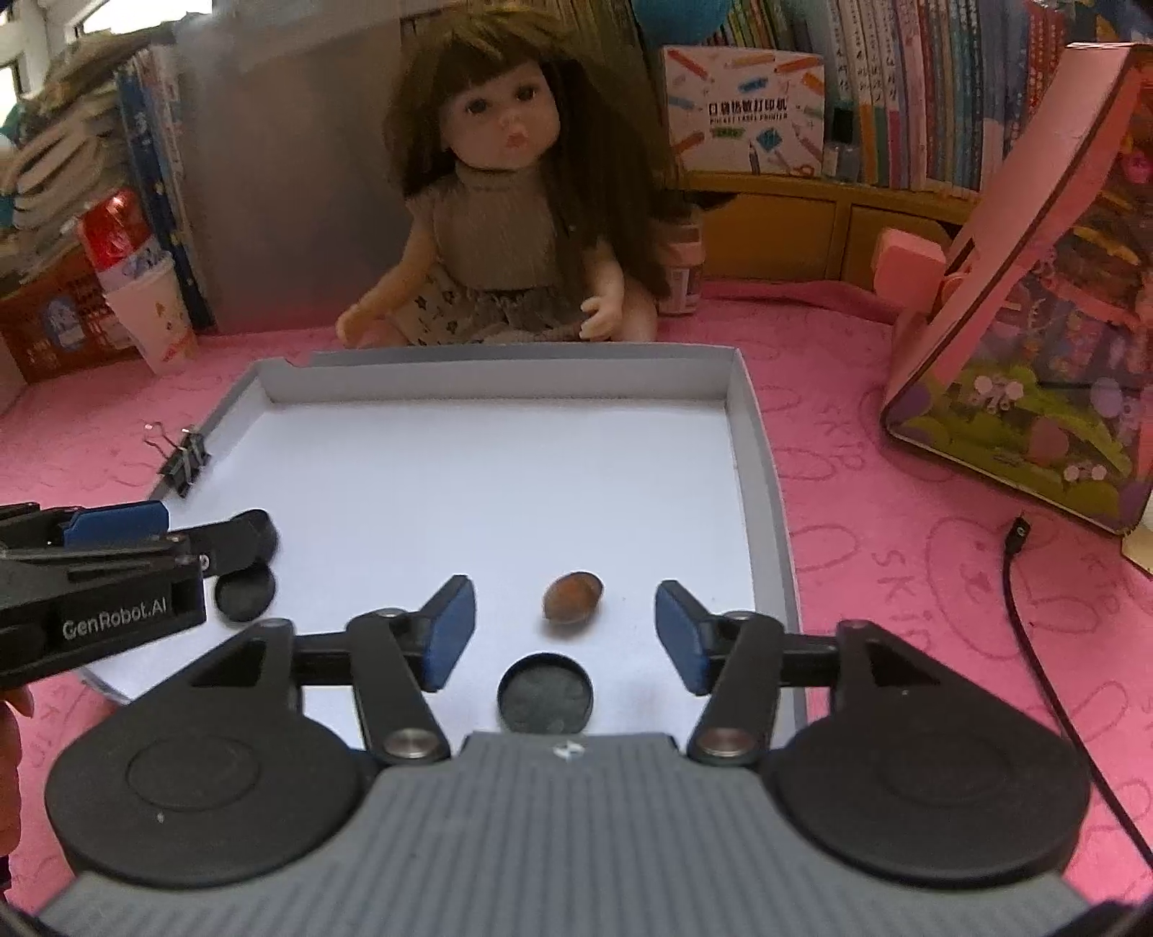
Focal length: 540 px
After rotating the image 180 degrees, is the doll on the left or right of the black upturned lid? left
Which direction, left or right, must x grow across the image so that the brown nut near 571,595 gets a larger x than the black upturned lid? right
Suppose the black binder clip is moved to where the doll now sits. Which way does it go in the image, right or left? right
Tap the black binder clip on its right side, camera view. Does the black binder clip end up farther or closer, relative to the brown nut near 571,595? farther
